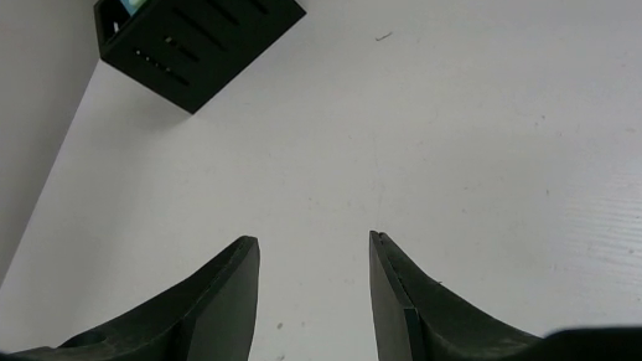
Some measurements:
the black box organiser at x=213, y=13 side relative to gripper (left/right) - left
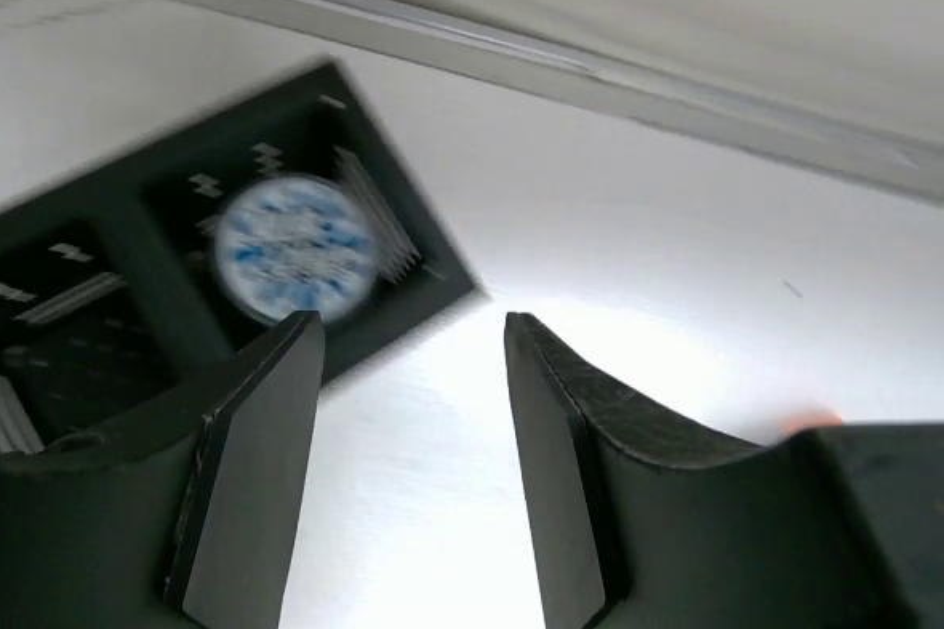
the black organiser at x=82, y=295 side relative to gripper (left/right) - left
